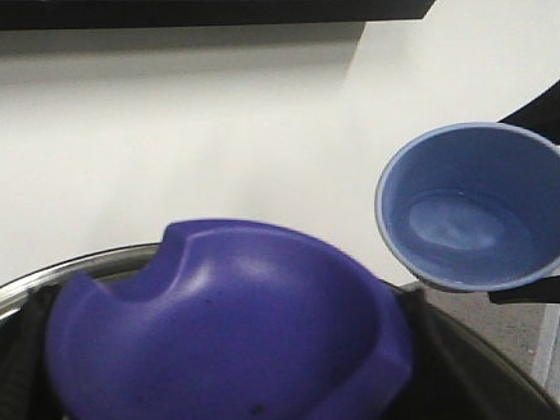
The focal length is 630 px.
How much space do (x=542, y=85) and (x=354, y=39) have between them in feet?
0.98

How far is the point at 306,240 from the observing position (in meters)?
0.13

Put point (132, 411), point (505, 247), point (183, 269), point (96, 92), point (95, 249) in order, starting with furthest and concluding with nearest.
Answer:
point (95, 249) → point (96, 92) → point (505, 247) → point (183, 269) → point (132, 411)

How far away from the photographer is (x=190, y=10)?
388 millimetres

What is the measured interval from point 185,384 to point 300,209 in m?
0.49

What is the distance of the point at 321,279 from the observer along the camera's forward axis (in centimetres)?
11.9

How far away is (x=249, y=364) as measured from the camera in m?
0.11

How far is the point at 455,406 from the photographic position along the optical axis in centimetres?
8.9

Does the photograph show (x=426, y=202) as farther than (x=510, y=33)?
No

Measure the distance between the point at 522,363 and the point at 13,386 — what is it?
1.927ft

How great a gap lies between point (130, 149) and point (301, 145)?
0.17 meters

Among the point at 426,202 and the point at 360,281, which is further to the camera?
the point at 426,202

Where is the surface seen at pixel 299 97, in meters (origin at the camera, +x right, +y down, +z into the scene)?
(0.017, -0.098, 0.548)

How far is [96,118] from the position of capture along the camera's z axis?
444mm

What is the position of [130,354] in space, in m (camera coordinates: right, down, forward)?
(-0.024, 0.023, 0.103)

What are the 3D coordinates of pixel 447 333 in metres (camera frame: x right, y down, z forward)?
(0.025, 0.018, 0.099)

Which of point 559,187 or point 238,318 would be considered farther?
point 559,187

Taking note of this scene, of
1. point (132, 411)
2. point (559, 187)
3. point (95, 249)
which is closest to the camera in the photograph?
point (132, 411)

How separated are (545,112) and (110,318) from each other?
10.18 inches

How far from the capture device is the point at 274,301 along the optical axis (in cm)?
11.6

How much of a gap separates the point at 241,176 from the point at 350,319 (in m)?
0.43

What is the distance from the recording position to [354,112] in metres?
0.59

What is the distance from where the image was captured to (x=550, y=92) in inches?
12.04
